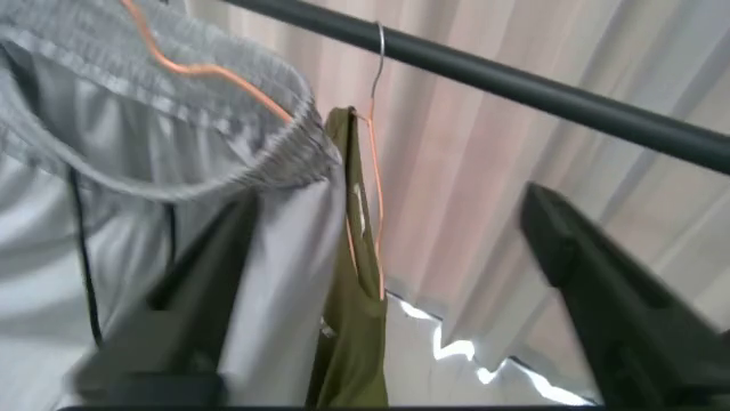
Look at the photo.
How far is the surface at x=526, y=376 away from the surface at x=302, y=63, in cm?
139.0
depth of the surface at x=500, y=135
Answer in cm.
99.4
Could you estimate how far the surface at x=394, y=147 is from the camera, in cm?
118.5
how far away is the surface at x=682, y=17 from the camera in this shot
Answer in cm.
68.8
